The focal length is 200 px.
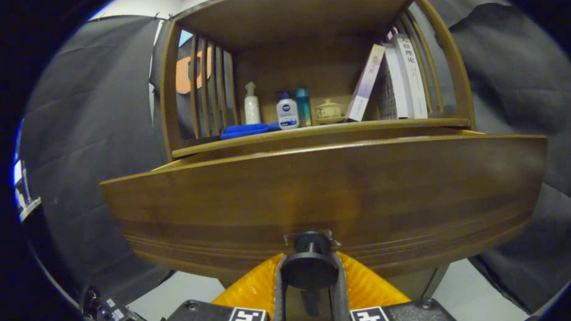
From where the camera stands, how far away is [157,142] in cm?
103.3

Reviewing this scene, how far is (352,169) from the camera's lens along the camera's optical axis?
5.16 inches

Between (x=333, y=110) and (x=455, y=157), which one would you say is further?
(x=333, y=110)

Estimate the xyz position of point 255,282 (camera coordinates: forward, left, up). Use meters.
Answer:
(0.096, 0.021, -0.082)

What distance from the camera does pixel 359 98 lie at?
40.9 centimetres

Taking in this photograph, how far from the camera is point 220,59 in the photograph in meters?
0.526

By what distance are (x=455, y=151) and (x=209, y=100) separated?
1.839 feet

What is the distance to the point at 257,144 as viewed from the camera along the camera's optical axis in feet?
0.996

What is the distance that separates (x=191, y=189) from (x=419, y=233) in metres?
0.202

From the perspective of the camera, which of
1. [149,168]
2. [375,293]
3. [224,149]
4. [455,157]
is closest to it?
[375,293]

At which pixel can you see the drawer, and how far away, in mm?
[320,199], 140 mm

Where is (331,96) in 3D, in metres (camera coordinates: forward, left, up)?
(0.585, -0.135, 0.231)

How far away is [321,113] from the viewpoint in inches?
20.93

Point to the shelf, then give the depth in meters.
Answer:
(320, 131), 0.275 meters

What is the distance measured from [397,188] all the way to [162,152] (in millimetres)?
1260

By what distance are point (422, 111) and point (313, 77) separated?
35.7 cm

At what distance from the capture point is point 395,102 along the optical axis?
407 millimetres

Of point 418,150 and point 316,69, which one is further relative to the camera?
point 316,69

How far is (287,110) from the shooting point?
58.0 centimetres
